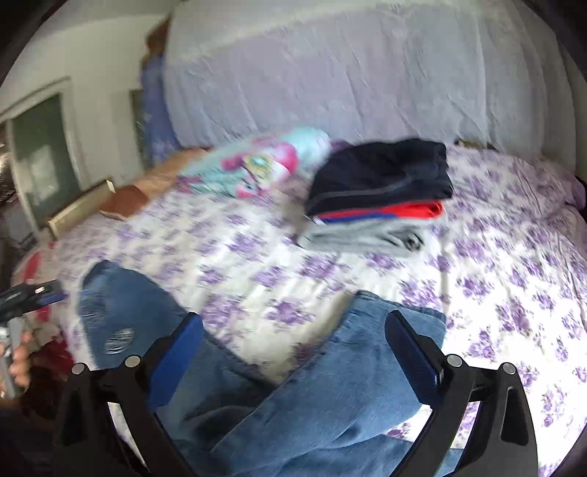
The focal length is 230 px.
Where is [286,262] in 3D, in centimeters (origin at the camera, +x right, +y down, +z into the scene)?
(-1.4, 2.1, 37.1)

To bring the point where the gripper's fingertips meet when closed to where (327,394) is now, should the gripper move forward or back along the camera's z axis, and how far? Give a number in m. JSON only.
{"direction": "forward", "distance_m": 0.026}

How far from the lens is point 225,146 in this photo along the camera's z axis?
2.595 ft

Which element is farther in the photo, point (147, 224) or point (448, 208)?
point (147, 224)

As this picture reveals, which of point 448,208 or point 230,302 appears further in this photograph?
point 448,208

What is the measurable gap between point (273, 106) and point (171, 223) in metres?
0.641

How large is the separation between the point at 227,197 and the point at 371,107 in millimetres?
580

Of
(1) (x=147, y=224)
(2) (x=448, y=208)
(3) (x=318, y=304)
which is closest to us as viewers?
(3) (x=318, y=304)

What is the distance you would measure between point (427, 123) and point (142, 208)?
100.7 centimetres

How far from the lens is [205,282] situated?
13.87 inches

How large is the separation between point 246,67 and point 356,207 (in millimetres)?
856

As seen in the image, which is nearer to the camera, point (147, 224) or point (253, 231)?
point (253, 231)

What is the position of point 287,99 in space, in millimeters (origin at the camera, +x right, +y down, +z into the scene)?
(-31, -606, 765)

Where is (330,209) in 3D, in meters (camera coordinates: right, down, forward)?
(0.057, -0.066, 0.366)

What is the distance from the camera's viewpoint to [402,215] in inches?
13.03

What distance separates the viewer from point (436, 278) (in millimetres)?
289

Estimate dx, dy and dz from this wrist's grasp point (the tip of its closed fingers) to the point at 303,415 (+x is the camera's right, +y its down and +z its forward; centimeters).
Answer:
(0.5, 9.0, 0.9)

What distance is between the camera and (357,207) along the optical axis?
34.4 centimetres

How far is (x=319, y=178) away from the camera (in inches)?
15.70

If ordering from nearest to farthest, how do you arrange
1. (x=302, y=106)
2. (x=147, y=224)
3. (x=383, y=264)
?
(x=383, y=264), (x=147, y=224), (x=302, y=106)

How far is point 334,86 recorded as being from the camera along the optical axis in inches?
25.94

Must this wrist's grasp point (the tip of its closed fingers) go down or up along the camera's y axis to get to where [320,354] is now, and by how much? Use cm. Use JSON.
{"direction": "down", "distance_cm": 6.1}

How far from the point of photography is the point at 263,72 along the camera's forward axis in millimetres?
715

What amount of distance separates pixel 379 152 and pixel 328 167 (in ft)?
0.344

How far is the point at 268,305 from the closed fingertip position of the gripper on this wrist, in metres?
0.180

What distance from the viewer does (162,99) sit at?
1.079 m

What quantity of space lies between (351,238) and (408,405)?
27.9 centimetres
